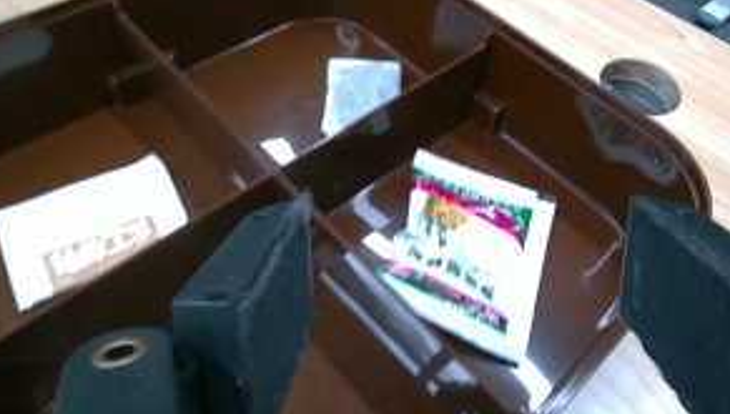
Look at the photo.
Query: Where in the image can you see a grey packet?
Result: [357, 91]
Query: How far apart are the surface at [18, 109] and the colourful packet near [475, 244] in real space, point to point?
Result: 0.216 meters.
